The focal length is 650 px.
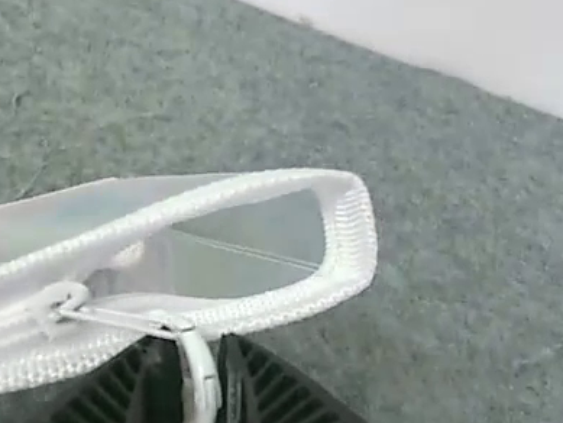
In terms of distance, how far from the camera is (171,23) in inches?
18.83

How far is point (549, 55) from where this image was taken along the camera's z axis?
1.665 feet

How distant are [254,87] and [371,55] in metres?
0.114

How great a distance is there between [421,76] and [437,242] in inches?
6.66

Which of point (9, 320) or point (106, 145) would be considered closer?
point (9, 320)

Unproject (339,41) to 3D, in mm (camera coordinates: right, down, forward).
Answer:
(46, -134, 519)

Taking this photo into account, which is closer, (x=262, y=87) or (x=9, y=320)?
(x=9, y=320)

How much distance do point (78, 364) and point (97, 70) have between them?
32.4cm

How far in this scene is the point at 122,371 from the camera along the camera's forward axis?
0.111m

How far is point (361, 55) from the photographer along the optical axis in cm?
51.3

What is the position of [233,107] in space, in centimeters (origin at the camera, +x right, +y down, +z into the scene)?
(-3.2, -6.9, 43.6)

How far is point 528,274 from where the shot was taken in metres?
0.405

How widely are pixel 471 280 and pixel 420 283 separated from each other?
3.4 cm

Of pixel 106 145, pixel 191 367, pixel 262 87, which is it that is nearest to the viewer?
pixel 191 367

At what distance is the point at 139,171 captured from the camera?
14.90 inches

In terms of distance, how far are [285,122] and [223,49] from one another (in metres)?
0.081

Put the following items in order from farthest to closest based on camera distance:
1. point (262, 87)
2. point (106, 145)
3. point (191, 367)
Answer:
point (262, 87) > point (106, 145) > point (191, 367)

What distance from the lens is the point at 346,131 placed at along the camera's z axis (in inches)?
17.74

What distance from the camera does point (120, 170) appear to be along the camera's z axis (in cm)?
37.5

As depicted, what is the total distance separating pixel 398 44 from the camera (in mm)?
528

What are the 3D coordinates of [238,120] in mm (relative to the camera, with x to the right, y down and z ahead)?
(-29, -60, 429)

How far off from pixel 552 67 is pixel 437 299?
0.800 feet

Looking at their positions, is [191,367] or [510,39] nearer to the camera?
[191,367]
